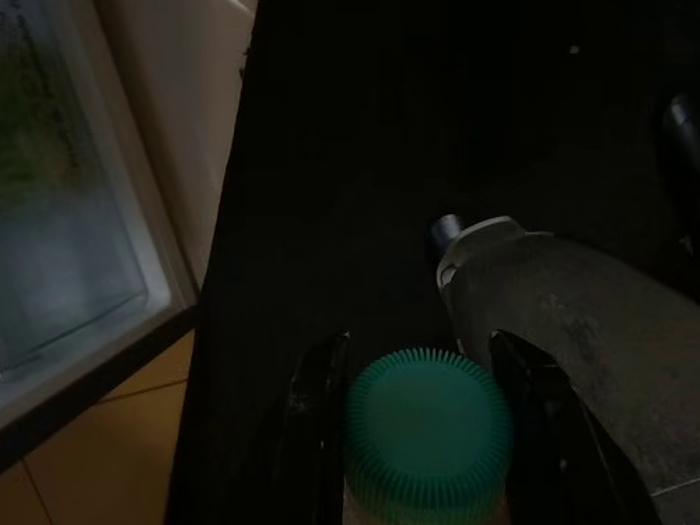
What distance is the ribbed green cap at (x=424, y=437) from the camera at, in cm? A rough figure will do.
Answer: That's 9cm.
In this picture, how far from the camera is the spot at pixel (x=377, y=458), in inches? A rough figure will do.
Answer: The depth is 3in.
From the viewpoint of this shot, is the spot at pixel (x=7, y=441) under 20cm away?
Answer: no
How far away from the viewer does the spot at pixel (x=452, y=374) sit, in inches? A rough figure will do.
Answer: Roughly 4in from the viewpoint.
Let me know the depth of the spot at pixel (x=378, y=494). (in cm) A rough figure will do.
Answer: Around 9cm.
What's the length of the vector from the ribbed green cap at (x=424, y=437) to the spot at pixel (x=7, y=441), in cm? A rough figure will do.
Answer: Roughly 38cm in a straight line.
